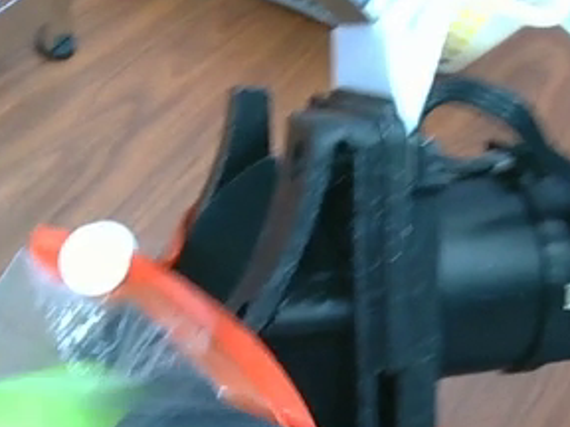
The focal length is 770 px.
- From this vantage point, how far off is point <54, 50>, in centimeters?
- Approximately 50.4 centimeters.
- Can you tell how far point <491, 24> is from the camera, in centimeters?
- Depth: 51.9 centimeters.
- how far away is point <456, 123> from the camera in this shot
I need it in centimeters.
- Somewhere near 57.7 centimeters.
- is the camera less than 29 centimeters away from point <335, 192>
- Yes.
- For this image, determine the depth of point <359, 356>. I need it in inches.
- Close to 5.9 inches.
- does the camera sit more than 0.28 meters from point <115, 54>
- Yes.
